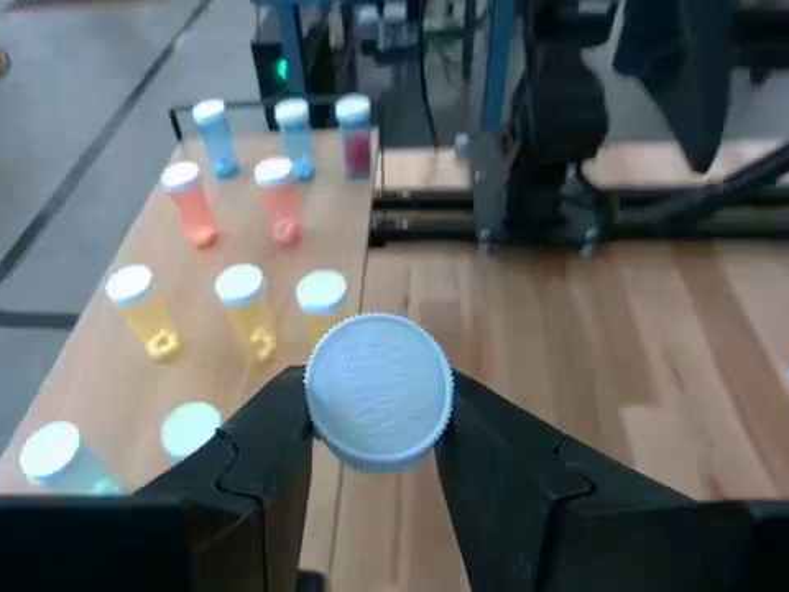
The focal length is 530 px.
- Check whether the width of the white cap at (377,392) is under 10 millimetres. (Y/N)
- N
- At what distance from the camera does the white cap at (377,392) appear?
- 91 millimetres from the camera.
